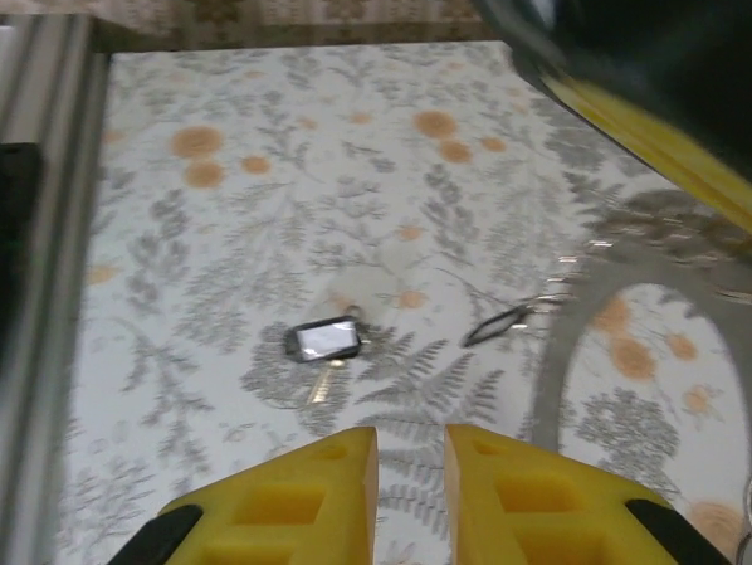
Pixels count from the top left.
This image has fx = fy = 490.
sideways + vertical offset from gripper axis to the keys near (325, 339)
Left: 4.7 centimeters, down: 8.8 centimeters.
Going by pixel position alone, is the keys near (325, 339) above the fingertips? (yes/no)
Yes.
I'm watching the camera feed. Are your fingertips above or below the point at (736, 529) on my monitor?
Above.
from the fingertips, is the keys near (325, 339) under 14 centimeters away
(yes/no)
No.
